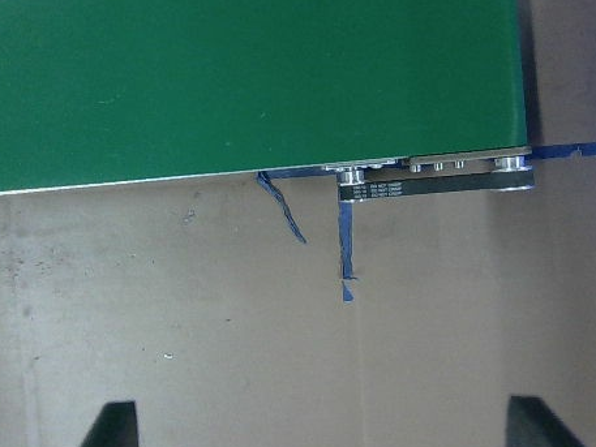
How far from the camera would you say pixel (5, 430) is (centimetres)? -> ~46 centimetres
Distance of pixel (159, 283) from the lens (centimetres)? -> ~46 centimetres
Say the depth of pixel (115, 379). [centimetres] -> ~46 centimetres
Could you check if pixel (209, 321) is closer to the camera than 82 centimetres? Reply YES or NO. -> YES
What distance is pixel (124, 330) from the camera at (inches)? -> ~18 inches
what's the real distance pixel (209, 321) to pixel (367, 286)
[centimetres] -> ~12 centimetres
